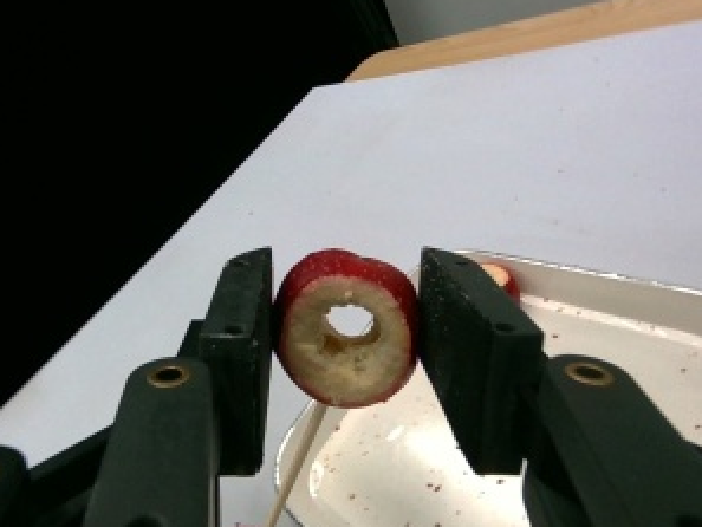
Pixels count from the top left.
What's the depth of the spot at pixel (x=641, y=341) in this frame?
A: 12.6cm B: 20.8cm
B
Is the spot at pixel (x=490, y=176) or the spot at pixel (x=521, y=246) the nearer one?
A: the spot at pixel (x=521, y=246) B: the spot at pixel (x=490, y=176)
A
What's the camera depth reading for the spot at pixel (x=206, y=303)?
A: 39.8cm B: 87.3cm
A
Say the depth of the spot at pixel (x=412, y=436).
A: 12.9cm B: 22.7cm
B
